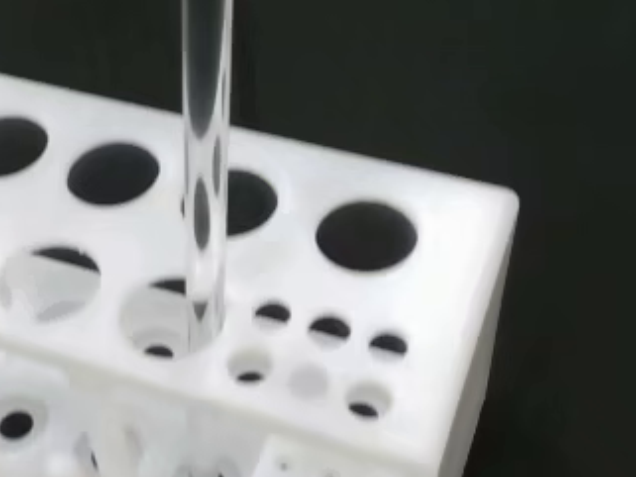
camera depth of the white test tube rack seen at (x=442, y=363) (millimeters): 240
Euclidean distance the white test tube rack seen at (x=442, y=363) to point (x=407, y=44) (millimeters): 202
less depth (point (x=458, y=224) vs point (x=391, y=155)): point (x=458, y=224)
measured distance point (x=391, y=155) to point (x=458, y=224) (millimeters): 132
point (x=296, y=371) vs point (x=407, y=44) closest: point (x=296, y=371)
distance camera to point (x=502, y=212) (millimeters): 263
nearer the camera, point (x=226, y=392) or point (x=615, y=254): point (x=226, y=392)
